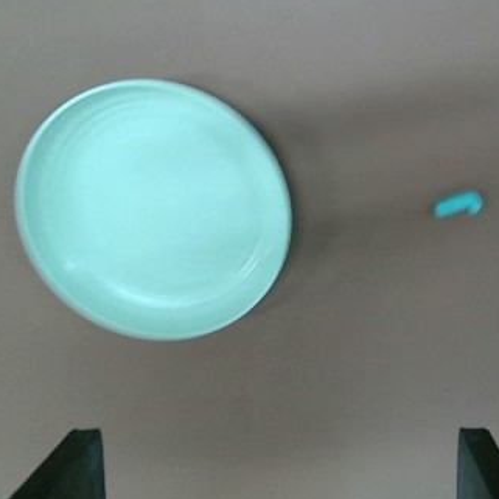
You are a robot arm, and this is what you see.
Check whether the width of the green plate at pixel <154, 204> is under 11 cm. Yes or no?
No
